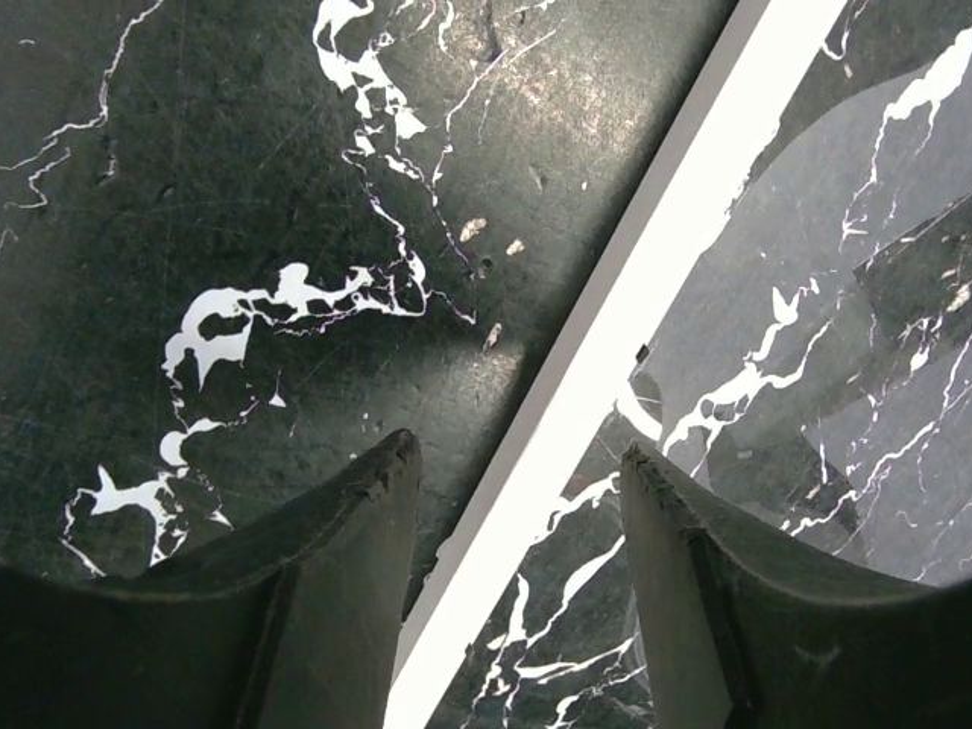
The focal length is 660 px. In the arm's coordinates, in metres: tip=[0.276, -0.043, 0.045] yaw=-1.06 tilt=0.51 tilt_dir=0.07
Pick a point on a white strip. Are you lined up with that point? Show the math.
White strip: pixel (770, 41)
Spot straight below the gripper: (492, 390)
Error right in the image: about 0.066 m
Error up in the image: about 0.086 m
Image right, in the arm's axes = (cos(yaw), sin(yaw)) = (cos(-1.06), sin(-1.06)) = (0.489, -0.872)
Image up, in the arm's axes = (-sin(yaw), cos(yaw)) = (0.872, 0.489)
Move = error right * image right + error up * image up = 0.066 * (0.489, -0.872) + 0.086 * (0.872, 0.489) = (0.107, -0.015) m
New position = tip + move = (0.276, -0.043) + (0.107, -0.015) = (0.383, -0.058) m
Distance to move = sqrt(0.107^2 + (-0.015)^2) = 0.108 m
Lined up (within 0.02 m)? 0.108 >= 0.02, so no
